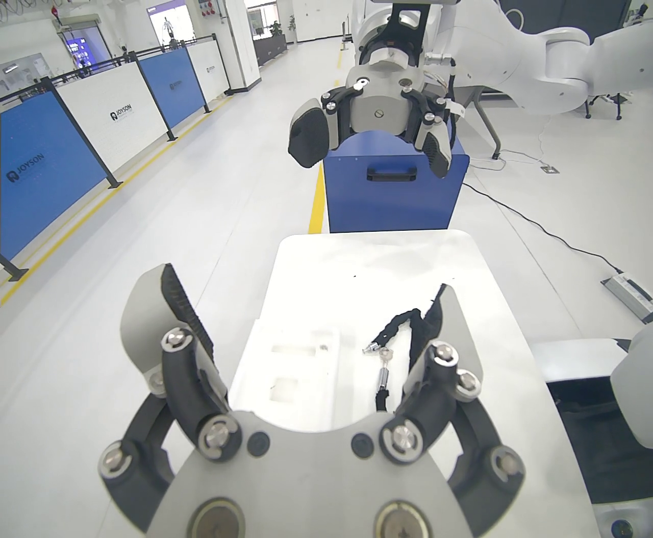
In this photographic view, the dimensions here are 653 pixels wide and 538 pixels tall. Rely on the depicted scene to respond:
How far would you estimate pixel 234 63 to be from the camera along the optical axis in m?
4.873

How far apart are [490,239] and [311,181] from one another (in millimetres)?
1529

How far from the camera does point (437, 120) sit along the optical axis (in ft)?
0.692

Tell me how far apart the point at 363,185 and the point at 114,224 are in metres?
2.525

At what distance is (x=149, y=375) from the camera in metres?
0.077

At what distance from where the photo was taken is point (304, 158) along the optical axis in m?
0.241

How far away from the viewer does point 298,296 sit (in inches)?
25.82

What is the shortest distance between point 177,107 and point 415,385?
16.979 ft

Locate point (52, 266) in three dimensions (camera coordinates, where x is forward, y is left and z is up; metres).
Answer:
(1.925, 2.204, 0.059)

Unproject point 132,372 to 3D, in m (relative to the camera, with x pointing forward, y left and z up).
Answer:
(1.209, 0.926, -0.506)

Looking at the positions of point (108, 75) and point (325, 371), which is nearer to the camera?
point (325, 371)

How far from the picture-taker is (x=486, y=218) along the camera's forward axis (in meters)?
1.713

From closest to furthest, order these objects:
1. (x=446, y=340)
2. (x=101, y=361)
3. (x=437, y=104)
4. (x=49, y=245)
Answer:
(x=446, y=340), (x=437, y=104), (x=101, y=361), (x=49, y=245)

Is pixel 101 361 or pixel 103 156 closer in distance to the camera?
pixel 101 361

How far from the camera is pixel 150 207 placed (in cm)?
237.3

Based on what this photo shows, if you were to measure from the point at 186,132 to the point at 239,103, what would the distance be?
1.485 m

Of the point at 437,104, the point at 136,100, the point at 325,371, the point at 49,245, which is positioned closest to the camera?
the point at 437,104

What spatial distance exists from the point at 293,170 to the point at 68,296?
2.156 meters

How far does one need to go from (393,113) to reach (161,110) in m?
4.669

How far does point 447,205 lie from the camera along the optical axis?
0.746 metres

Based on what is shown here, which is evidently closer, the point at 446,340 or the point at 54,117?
the point at 446,340

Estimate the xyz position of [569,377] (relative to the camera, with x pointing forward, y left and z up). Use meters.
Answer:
(0.651, -0.745, -0.302)

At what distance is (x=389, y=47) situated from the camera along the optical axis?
0.221 metres
